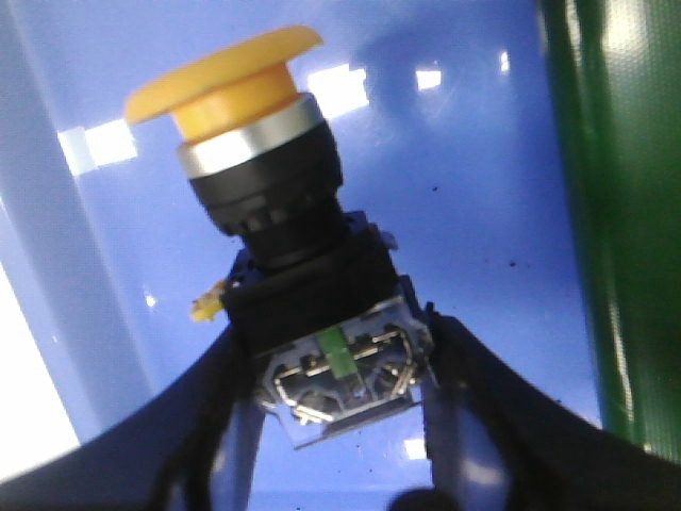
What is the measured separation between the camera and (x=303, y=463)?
0.256 meters

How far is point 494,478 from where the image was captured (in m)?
0.081

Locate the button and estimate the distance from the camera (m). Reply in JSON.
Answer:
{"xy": [288, 245], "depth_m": 0.102}

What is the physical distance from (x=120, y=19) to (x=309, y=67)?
7.8 centimetres

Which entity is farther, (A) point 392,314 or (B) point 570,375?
(B) point 570,375

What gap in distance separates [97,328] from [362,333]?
184mm

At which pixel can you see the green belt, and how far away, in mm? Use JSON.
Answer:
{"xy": [617, 213], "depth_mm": 125}

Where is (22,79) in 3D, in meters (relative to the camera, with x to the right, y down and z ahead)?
(-0.130, -0.062, 0.215)

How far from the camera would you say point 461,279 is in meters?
0.207

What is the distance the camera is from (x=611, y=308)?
13.4 cm

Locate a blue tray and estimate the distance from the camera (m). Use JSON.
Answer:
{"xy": [447, 160], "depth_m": 0.193}

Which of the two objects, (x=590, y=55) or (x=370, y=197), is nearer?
(x=590, y=55)

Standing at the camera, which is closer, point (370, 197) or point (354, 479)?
point (370, 197)

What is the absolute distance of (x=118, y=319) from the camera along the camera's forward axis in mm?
250

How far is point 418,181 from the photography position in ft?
0.650

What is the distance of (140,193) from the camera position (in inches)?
8.93

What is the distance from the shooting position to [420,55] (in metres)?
0.184

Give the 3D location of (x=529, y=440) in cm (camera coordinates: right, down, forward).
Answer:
(2.5, 2.8, 7.1)

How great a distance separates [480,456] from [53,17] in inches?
8.77

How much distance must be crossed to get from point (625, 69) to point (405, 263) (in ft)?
0.372
